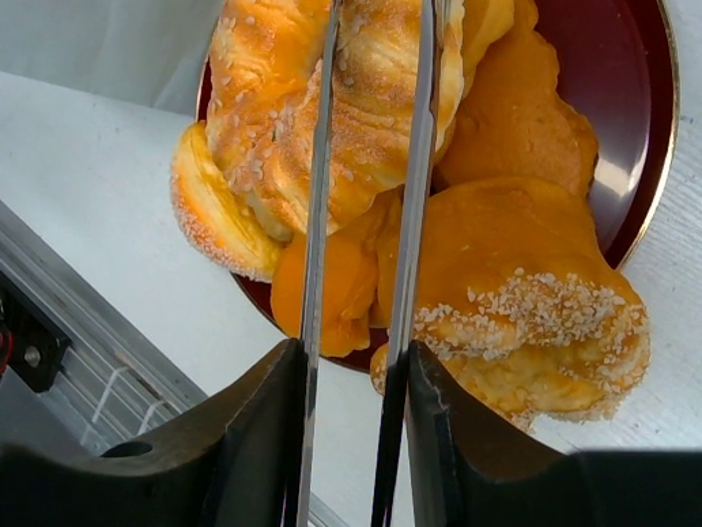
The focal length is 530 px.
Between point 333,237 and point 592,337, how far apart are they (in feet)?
0.462

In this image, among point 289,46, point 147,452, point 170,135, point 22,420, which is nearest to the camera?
point 147,452

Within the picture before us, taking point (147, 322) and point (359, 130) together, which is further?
point (147, 322)

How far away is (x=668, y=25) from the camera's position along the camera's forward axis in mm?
258

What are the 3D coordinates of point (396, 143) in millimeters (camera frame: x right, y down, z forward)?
(17, -43, 193)

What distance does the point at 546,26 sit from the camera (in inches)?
11.73

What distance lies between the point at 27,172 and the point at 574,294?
20.05 inches

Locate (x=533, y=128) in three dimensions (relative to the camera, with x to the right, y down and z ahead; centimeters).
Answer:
(9.3, -6.8, 26.9)

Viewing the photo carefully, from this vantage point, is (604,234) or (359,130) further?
(604,234)

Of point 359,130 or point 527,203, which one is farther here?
point 527,203

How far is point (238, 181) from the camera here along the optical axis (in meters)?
0.240

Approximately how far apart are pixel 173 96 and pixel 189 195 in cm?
9.2

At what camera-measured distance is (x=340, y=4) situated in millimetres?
190

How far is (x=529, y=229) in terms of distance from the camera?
227 mm

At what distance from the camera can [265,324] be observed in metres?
0.404

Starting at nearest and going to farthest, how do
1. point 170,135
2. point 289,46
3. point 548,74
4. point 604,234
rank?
point 289,46
point 548,74
point 604,234
point 170,135

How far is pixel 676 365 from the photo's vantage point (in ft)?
0.931

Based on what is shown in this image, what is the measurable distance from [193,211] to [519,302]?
0.217m

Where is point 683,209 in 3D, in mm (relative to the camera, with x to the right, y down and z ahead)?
(180, -30, 279)

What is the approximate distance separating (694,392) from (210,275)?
33.9 centimetres

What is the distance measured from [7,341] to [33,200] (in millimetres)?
141

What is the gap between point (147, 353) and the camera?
478 mm

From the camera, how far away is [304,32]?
0.234m
